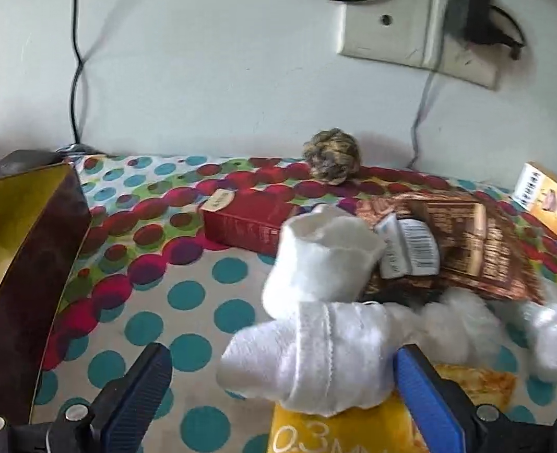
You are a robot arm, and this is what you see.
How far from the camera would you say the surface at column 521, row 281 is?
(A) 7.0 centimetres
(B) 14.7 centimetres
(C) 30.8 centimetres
B

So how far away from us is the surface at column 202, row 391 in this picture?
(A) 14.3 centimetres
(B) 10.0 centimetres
A

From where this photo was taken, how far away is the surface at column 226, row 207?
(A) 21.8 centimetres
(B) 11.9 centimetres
A

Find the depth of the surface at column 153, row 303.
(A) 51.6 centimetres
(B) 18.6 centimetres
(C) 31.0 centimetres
B

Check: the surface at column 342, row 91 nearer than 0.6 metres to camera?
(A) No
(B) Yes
B

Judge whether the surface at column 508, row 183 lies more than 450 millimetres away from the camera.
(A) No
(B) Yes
A

